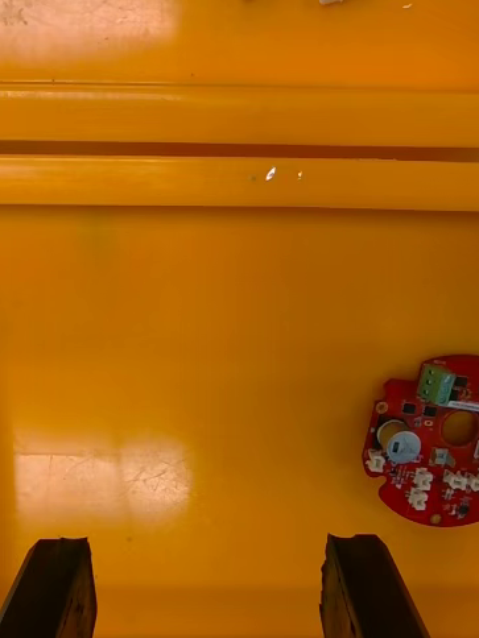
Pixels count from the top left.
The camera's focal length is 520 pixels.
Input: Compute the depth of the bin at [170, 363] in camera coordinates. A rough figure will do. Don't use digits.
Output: Two hundred forty-eight millimetres
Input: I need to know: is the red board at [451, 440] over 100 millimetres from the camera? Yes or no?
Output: Yes
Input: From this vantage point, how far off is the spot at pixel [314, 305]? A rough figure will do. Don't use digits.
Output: Two hundred forty-two millimetres
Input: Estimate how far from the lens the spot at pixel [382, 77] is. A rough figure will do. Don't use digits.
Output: Two hundred nine millimetres
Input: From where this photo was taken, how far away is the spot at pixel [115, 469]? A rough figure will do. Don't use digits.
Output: Two hundred sixty-seven millimetres
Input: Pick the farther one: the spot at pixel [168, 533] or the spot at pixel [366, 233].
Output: The spot at pixel [168, 533]
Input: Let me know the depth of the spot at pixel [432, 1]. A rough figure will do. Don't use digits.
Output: Two hundred one millimetres
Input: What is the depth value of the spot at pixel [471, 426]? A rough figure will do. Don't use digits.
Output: Two hundred sixty-two millimetres
